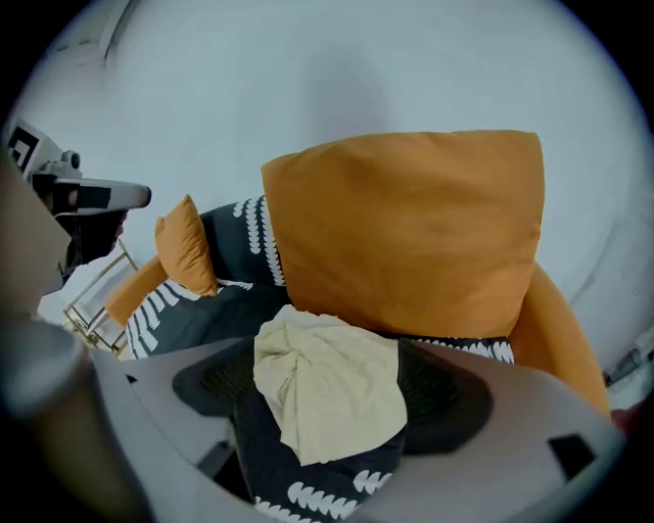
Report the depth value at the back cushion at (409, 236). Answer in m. 0.187 meters
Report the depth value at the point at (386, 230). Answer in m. 0.199 meters
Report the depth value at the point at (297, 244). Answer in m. 0.284 meters
